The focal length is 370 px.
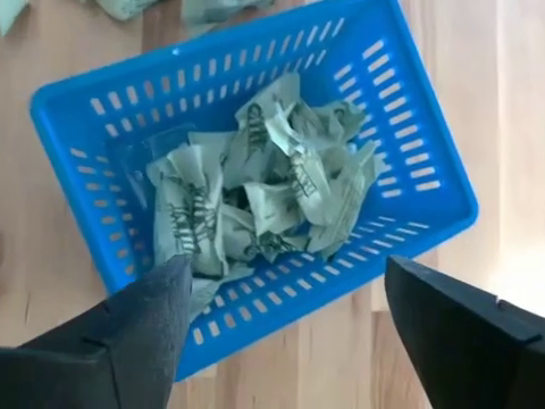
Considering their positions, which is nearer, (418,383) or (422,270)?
(422,270)

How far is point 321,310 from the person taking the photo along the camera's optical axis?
0.684 feet

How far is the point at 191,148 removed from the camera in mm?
162

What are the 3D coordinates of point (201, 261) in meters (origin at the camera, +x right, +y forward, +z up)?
(-0.031, 0.161, -0.025)

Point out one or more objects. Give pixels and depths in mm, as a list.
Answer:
- slotted blue plastic basket [117, 108]: 153 mm

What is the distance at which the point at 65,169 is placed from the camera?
0.130m

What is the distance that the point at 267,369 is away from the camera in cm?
19.8

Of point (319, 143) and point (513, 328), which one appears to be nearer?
point (513, 328)

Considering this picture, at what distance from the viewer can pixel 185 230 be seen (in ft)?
0.523

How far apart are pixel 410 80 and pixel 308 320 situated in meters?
0.133

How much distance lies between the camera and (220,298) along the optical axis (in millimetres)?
168

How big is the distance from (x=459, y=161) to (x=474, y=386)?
112 mm

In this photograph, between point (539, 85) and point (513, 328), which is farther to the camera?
point (539, 85)

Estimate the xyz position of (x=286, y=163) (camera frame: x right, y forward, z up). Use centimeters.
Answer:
(0.6, 17.0, 1.9)

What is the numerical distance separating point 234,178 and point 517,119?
20.7 centimetres

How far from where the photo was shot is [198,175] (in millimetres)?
163

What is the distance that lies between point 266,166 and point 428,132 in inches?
2.91

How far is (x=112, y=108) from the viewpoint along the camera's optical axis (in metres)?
0.151
